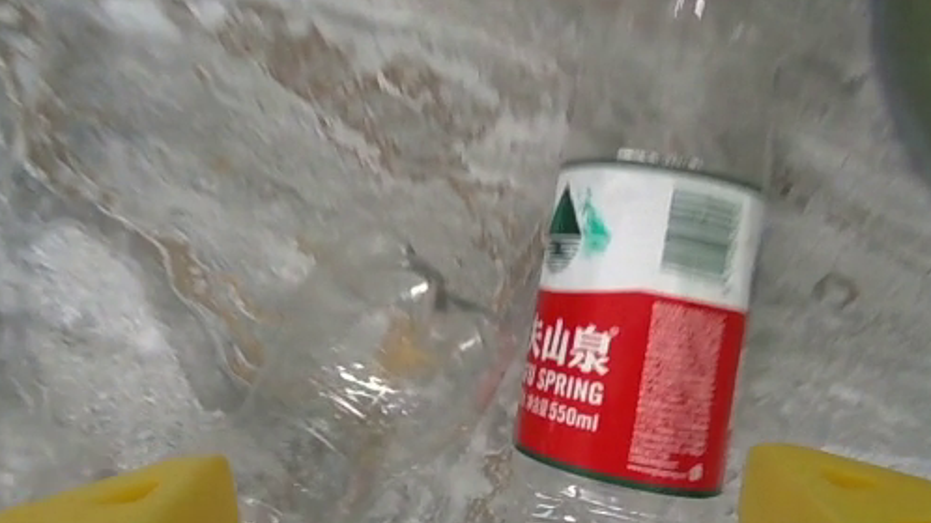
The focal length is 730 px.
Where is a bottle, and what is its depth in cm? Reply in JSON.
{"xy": [657, 217], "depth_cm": 20.9}
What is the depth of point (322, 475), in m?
0.266
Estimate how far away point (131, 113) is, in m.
0.297
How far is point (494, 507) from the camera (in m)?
0.258
